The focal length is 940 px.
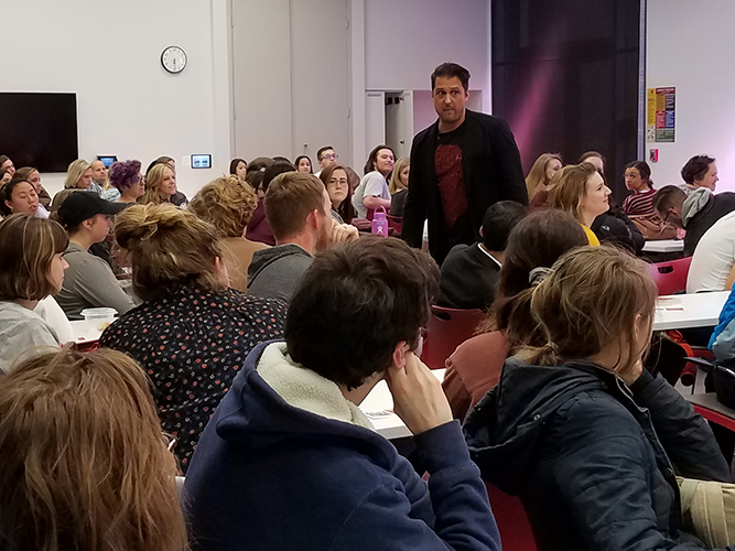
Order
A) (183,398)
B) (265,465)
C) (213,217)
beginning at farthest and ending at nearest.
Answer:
(213,217) > (183,398) > (265,465)

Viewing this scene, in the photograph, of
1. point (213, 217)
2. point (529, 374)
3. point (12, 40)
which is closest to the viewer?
point (529, 374)

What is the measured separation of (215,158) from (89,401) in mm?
11972

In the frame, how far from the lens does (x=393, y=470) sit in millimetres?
1556

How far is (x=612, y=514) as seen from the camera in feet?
5.75

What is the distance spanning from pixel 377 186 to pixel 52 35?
5.00 m

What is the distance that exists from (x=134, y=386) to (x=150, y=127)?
1166cm

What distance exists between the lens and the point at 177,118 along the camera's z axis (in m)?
12.7

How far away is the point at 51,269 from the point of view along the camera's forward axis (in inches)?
119

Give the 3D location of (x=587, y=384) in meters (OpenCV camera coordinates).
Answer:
(0.44, 0.22, 1.91)

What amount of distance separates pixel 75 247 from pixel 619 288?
10.2ft

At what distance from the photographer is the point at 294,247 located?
145 inches

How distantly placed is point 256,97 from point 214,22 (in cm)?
114

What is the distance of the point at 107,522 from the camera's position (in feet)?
3.95

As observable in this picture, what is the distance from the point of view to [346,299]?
1.58m

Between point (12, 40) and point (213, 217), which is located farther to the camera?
point (12, 40)

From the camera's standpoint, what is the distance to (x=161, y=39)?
12465 millimetres

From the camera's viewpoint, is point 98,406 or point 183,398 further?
point 183,398

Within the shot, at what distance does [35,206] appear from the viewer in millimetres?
6566

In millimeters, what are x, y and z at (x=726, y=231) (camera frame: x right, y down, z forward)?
(1923, -233, 5097)

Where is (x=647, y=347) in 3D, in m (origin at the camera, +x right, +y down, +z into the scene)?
(0.63, 0.16, 2.15)

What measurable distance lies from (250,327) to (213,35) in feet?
35.8

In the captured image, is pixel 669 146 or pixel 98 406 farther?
pixel 669 146
